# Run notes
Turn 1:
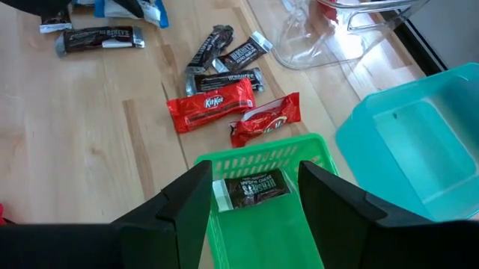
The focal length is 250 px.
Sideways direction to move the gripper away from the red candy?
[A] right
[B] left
B

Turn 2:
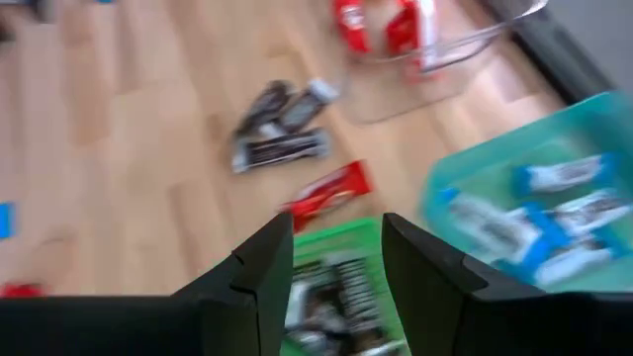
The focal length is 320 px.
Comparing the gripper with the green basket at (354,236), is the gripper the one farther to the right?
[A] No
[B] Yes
A

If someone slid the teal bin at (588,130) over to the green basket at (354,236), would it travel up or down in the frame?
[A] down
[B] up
A

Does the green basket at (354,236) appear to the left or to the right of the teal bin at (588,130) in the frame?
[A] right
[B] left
B

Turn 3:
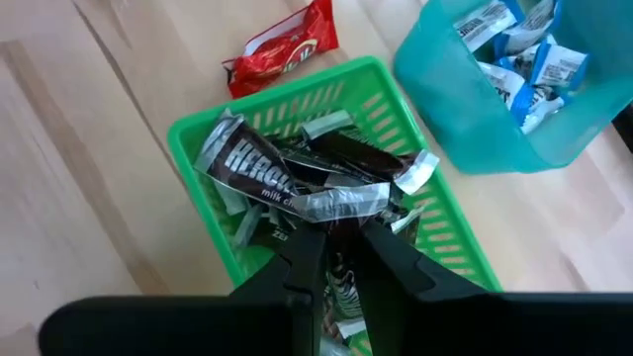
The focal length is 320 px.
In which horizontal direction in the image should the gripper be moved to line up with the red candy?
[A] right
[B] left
B

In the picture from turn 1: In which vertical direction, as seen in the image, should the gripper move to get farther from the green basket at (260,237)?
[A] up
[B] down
A

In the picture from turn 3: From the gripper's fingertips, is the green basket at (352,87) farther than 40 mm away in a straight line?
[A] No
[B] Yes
B

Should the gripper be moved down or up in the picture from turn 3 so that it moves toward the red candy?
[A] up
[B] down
A

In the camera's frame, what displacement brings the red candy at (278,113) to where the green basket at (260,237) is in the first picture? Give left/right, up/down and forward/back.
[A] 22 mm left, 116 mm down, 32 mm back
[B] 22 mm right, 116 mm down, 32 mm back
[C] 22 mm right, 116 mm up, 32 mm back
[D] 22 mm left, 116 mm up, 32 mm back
A

